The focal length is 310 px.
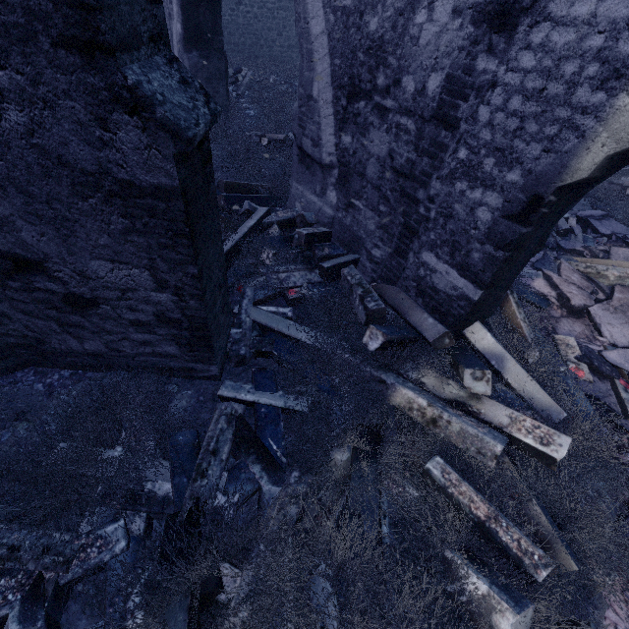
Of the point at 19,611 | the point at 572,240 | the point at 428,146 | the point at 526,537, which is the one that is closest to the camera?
the point at 19,611

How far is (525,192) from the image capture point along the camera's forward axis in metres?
2.27

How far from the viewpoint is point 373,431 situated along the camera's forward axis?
2.66 metres

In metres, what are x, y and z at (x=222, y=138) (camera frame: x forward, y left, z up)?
(7.04, 2.06, 3.95)

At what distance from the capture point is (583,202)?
7.67 metres

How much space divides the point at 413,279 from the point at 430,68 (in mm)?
1859

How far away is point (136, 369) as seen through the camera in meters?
2.72

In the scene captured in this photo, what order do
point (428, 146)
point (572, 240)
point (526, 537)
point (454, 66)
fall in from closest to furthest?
point (526, 537)
point (454, 66)
point (428, 146)
point (572, 240)

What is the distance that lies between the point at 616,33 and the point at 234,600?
382 centimetres

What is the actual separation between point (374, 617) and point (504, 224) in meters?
2.78

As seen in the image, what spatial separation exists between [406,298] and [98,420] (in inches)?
120

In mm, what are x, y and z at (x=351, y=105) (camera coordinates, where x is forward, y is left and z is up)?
(3406, -399, 2262)

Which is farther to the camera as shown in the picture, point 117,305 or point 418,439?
point 418,439

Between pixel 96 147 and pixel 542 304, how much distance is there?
5213 millimetres

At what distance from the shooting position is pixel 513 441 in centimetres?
254

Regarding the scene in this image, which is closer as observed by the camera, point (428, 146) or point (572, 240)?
point (428, 146)

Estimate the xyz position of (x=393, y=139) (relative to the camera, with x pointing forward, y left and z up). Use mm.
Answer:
(3133, -788, 1748)

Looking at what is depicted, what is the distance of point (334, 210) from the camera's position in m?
4.25

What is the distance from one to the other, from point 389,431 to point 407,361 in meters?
0.68

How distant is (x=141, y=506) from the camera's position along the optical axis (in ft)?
6.89

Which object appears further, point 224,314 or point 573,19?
point 224,314

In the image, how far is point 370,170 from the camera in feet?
11.6

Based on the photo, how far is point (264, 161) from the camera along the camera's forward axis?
6.21 m
